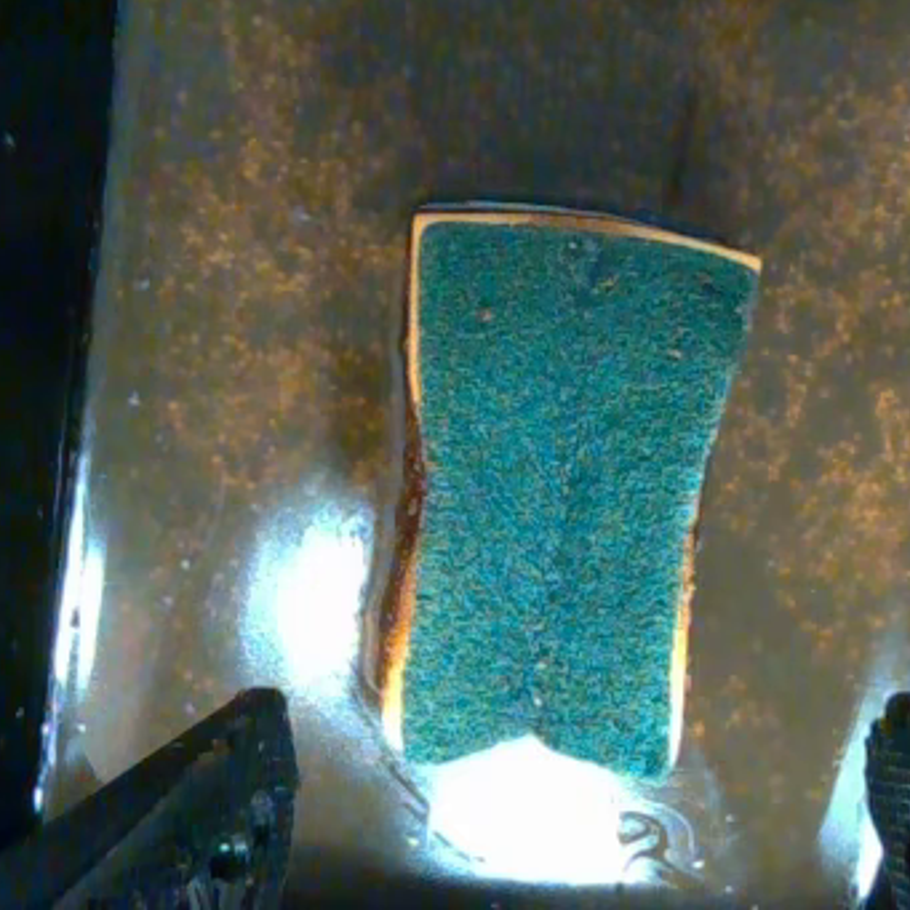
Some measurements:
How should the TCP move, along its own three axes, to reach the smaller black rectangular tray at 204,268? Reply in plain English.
Move 0.064 m to the left, 0.032 m up and 0.075 m forward.
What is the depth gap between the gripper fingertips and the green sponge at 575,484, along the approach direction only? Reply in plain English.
That'd be 0.045 m.
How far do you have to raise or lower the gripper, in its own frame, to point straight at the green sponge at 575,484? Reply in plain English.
About 0.007 m up.
